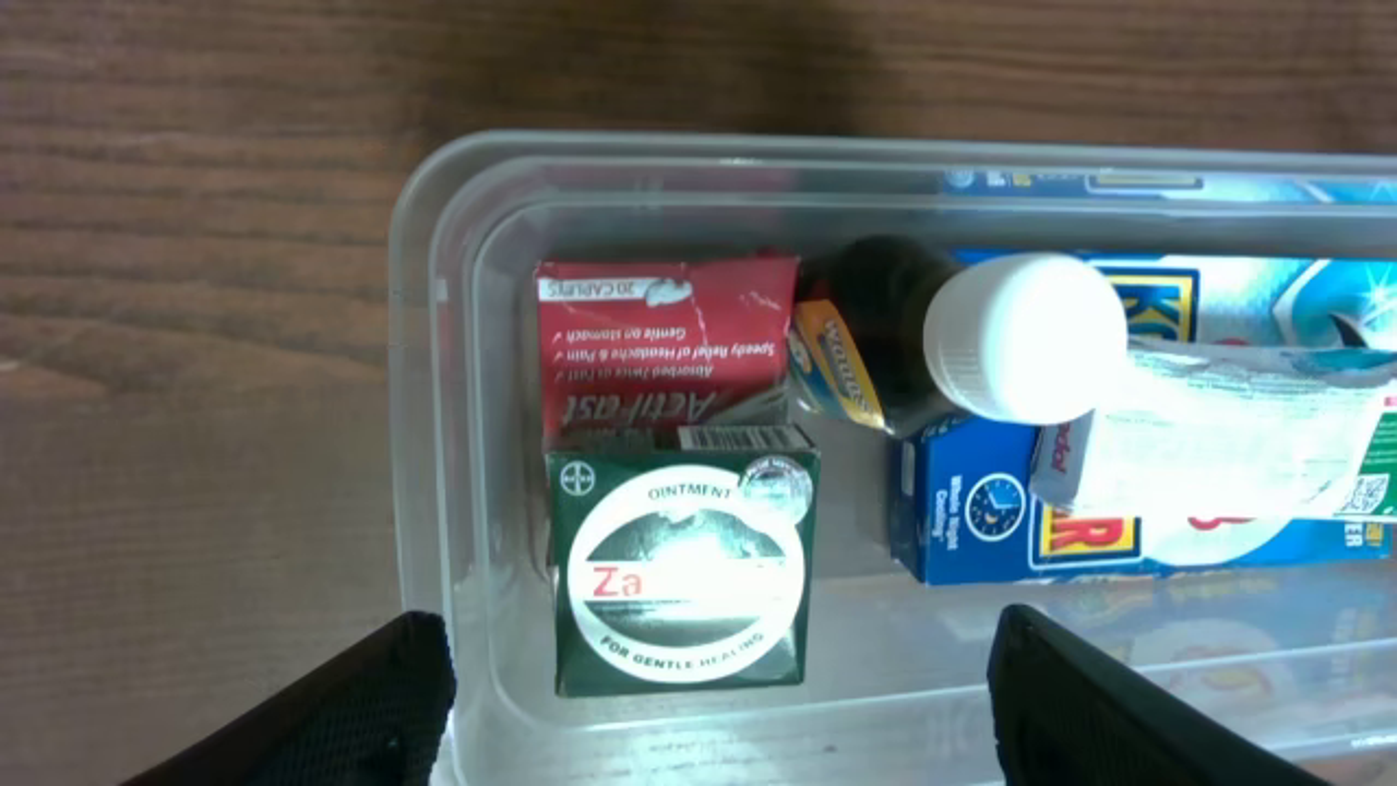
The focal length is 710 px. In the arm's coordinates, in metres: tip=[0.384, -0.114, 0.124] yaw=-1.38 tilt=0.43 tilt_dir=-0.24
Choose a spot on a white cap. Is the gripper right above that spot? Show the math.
White cap: at (1027, 337)
Where the gripper would land: (643, 520)
Offset right in the image ≈ 0.060 m
Offset up in the image ≈ 0.042 m
Image right, in the arm's axes = (cos(yaw), sin(yaw)) = (cos(-1.38), sin(-1.38)) = (0.190, -0.982)
Image up, in the arm's axes = (-sin(yaw), cos(yaw)) = (0.982, 0.190)
Move = offset right × image right + offset up × image up = 0.060 × (0.190, -0.982) + 0.042 × (0.982, 0.190) = (0.053, -0.051) m
Target = tip + move = (0.384, -0.114) + (0.053, -0.051) = (0.437, -0.165) m
Length of the move = √(0.053² + (-0.051)²) = 0.074 m
Lined up (within 0.02 m)? 0.074 ≥ 0.02, so no
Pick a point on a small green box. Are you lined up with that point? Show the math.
Small green box: at (686, 501)
Where the gripper would land: (643, 520)
Offset right in the image ≈ 0.010 m
Offset up in the image ≈ 0.004 m
Image right, in the arm's axes = (cos(yaw), sin(yaw)) = (cos(-1.38), sin(-1.38)) = (0.190, -0.982)
Image up, in the arm's axes = (-sin(yaw), cos(yaw)) = (0.982, 0.190)
Move = offset right × image right + offset up × image up = 0.010 × (0.190, -0.982) + 0.004 × (0.982, 0.190) = (0.006, -0.009) m
Target = tip + move = (0.384, -0.114) + (0.006, -0.009) = (0.390, -0.123) m
Length of the move = √(0.006² + (-0.009)²) = 0.011 m
Lined up (within 0.02 m)? 0.011 < 0.02, so yes
